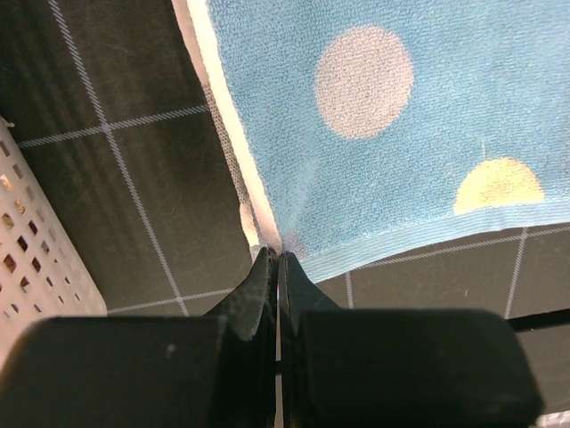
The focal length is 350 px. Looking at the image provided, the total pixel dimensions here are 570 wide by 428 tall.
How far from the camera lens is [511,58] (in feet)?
0.493

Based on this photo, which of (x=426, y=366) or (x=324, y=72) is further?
(x=324, y=72)

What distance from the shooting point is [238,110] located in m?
0.147

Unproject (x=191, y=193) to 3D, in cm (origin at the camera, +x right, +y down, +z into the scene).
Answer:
(-4.9, -1.2, 18.1)

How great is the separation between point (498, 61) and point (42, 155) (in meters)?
0.214

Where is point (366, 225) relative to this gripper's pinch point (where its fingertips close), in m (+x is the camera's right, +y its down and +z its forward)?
(0.044, -0.014, 0.026)

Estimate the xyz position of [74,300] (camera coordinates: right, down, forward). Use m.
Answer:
(-0.100, 0.040, 0.164)

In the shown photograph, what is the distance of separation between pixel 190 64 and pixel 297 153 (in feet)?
0.198

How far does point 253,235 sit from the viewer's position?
0.185m

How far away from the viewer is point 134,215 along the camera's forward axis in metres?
0.186

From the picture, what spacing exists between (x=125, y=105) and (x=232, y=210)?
7.2 cm

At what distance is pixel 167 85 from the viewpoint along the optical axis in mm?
155

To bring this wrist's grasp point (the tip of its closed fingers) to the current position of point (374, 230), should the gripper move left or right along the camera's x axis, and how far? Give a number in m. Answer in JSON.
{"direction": "right", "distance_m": 0.048}

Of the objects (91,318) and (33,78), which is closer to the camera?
(91,318)

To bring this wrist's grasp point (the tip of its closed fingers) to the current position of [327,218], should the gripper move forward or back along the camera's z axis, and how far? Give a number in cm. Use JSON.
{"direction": "forward", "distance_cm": 2.0}

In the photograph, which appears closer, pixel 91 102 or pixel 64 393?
pixel 64 393

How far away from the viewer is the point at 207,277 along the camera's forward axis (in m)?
0.209

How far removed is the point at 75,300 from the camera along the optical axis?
0.538 feet

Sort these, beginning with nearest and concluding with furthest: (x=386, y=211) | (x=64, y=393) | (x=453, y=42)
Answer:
(x=64, y=393)
(x=453, y=42)
(x=386, y=211)

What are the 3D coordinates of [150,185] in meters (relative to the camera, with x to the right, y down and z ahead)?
(-0.069, -0.016, 0.178)

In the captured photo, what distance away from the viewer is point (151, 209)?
0.185m

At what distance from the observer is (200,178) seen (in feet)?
0.584

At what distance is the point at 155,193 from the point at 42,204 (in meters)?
0.050

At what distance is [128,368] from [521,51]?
0.186m

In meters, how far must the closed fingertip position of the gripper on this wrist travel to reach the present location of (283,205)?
0.026

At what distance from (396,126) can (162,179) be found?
0.382 ft

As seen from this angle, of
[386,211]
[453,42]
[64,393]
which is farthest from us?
[386,211]
